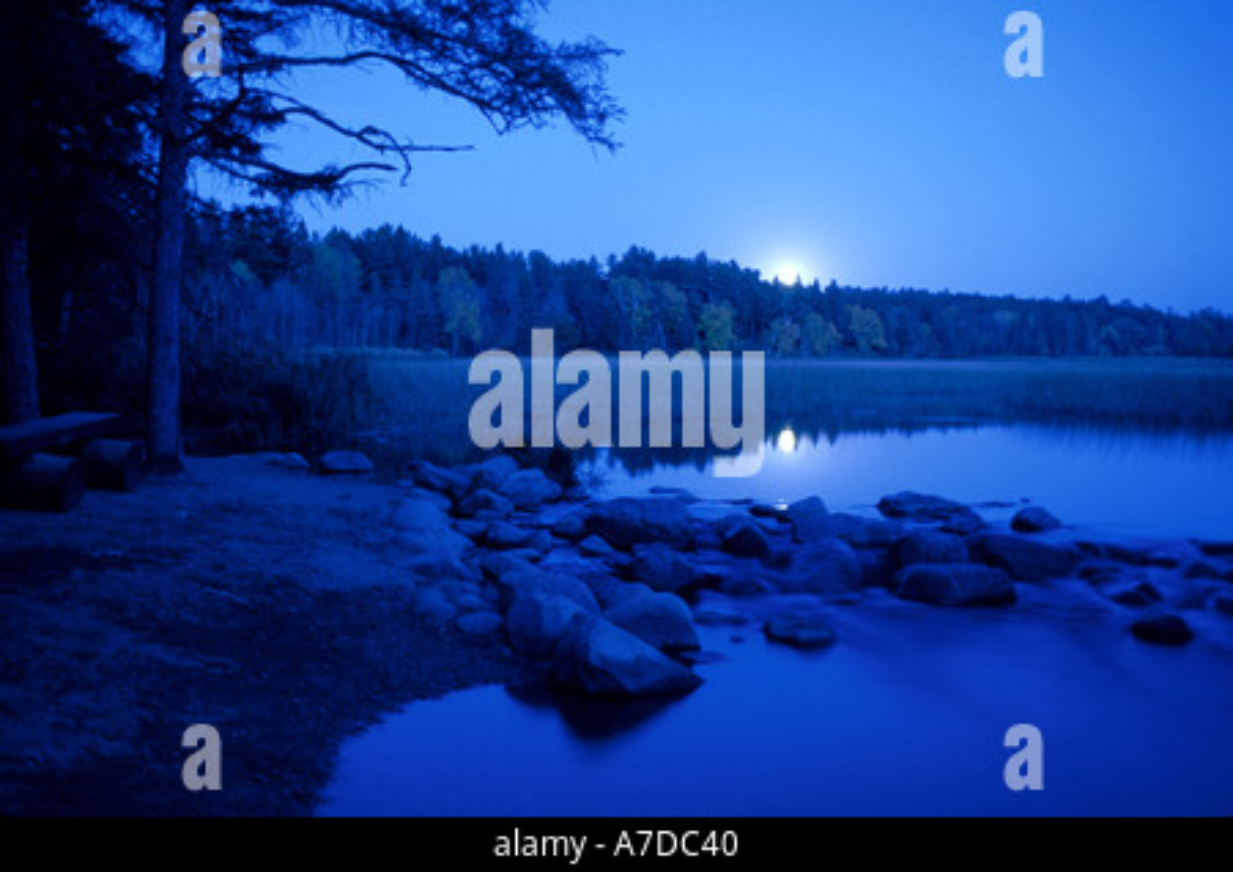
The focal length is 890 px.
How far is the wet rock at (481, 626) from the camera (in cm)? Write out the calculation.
Edge pixels: (455, 623), (502, 623)
Real size ≈ 36.4 cm
Apparent size = 502 − 455 = 47 px
Distance from the camera = focal length × real size / apparent size = 890 × 36.4 / 47 = 689.3 cm
